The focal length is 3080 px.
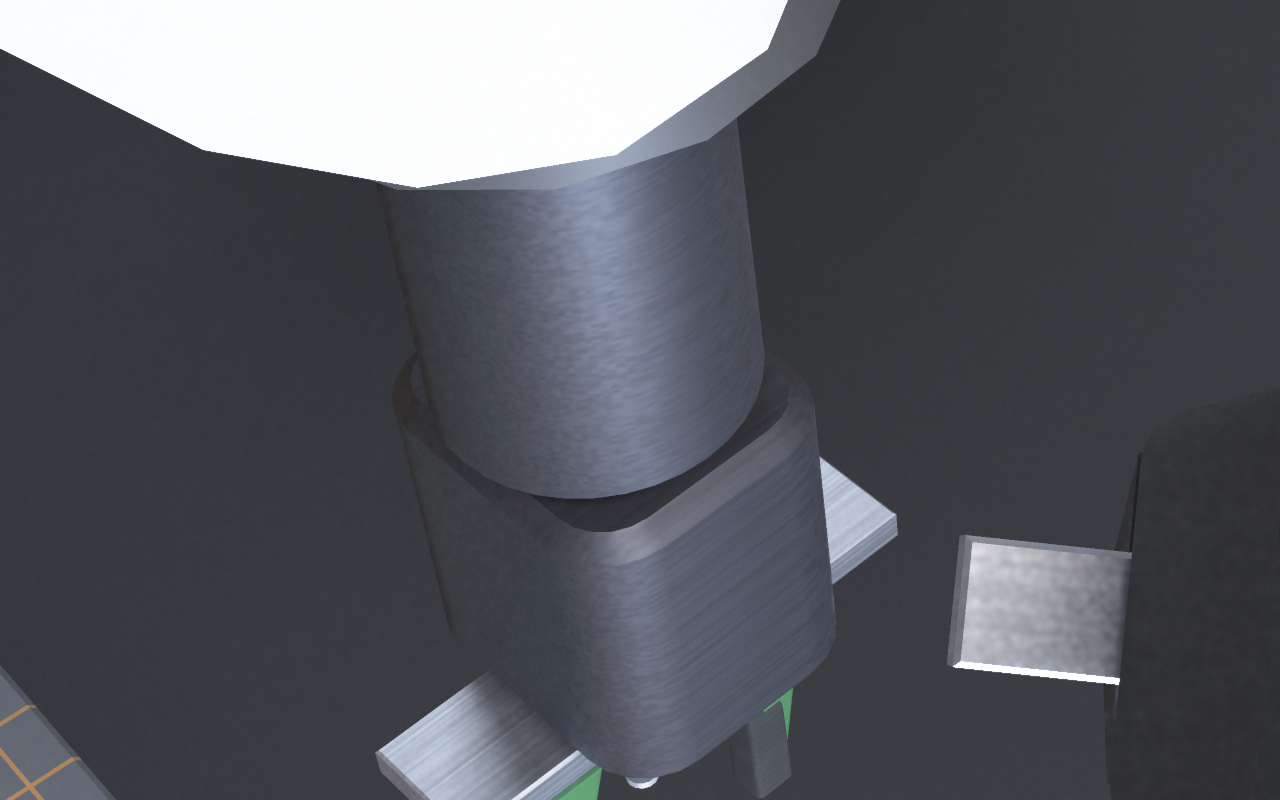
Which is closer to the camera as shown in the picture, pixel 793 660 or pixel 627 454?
pixel 627 454

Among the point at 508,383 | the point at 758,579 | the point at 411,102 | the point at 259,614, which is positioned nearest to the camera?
the point at 411,102

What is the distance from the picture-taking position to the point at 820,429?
2.023 metres

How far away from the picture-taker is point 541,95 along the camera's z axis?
0.311 m

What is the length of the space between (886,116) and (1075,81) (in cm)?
14.5

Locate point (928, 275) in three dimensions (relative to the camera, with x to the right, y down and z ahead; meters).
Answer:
(0.197, -0.085, 2.110)

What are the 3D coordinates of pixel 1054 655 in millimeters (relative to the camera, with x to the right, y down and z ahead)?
(32, 20, 236)

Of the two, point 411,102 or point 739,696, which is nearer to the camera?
point 411,102

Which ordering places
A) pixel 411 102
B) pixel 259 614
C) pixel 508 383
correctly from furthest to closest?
pixel 259 614 → pixel 508 383 → pixel 411 102

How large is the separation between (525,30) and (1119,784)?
4.36 inches

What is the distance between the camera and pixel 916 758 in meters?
1.866

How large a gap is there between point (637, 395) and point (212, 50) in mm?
99

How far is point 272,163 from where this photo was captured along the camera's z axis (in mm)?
2155

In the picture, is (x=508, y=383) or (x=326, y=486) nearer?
(x=508, y=383)

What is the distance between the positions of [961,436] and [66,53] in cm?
172.4

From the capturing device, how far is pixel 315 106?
1.047ft

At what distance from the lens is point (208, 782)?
1.839m

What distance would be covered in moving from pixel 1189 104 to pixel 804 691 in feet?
1.934

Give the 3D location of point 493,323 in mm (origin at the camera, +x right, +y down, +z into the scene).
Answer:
(-18, -10, 388)

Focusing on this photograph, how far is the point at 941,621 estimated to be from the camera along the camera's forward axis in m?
1.930

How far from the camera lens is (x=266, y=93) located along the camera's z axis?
0.319 metres

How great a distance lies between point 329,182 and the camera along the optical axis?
2145 millimetres
